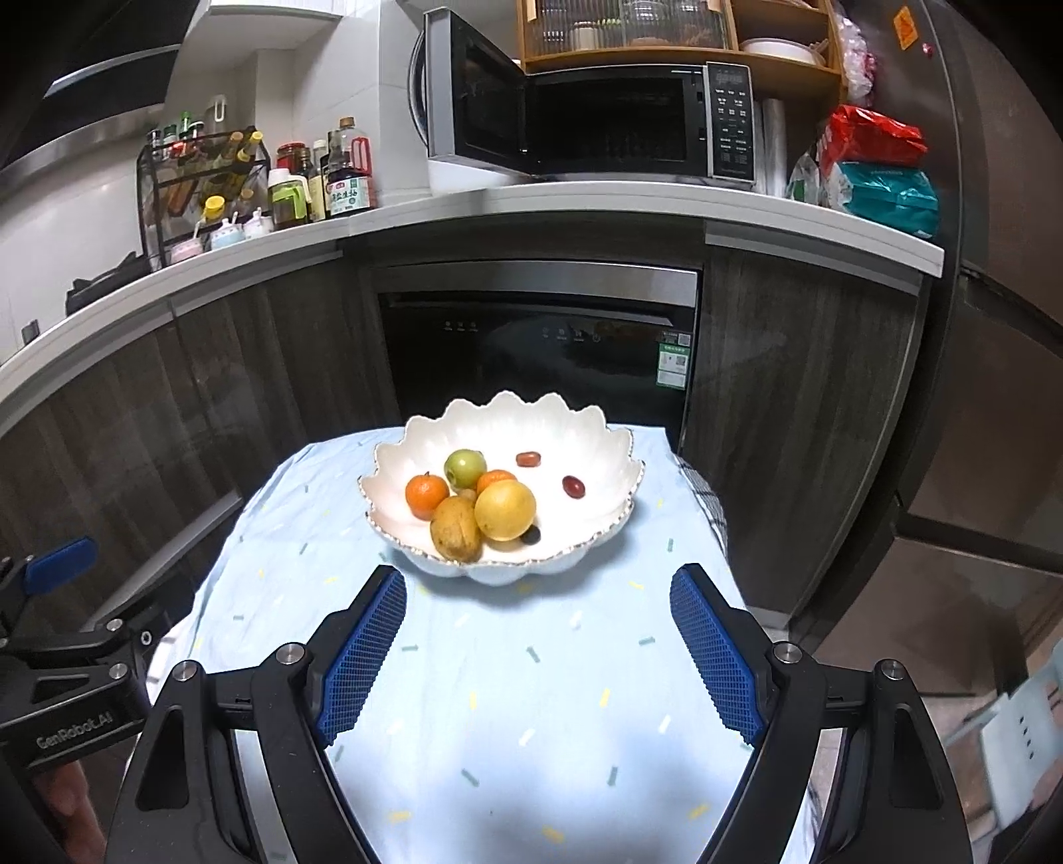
narrower than 26 millimetres, the yellow round fruit?
(A) Yes
(B) No
(B)
Nearer to camera: the microwave, or the white scalloped bowl?
(A) the white scalloped bowl
(B) the microwave
(A)
Could a parallel gripper set to 70 millimetres close around the green apple?
(A) Yes
(B) No
(A)
How long would a straight line from the microwave at (598, 120) to the white scalloped bowl at (585, 459) be?
(A) 650 millimetres
(B) 432 millimetres
(C) 978 millimetres
(A)
From this vantage point, how far off is the brownish pear?
(A) 76 millimetres
(B) 167 millimetres
(C) 365 millimetres
(D) 35 millimetres
(C)
